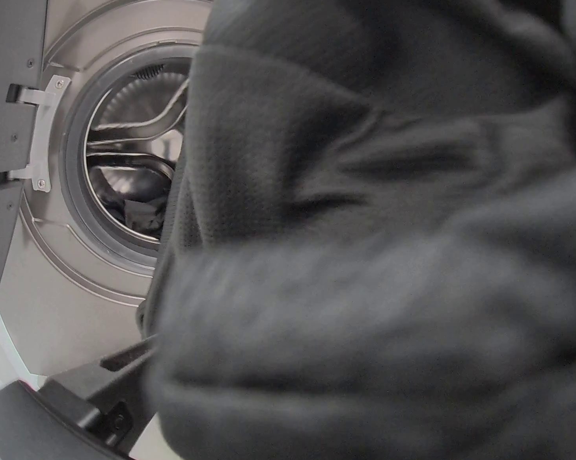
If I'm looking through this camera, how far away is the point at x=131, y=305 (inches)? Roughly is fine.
10 in
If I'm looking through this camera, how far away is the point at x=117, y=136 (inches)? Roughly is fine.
14 in
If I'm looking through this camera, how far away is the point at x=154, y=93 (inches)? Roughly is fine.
14 in
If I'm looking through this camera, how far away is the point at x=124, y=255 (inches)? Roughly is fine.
10 in
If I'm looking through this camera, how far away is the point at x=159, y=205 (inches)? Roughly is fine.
15 in
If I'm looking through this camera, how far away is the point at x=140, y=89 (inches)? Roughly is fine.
14 in
